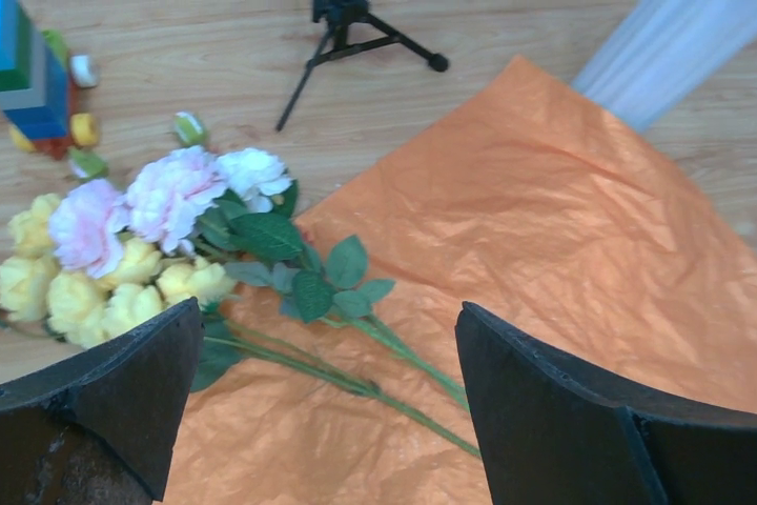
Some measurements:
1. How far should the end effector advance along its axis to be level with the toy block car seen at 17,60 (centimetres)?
21.9 cm
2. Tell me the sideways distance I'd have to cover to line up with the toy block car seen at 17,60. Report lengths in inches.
8.5 in left
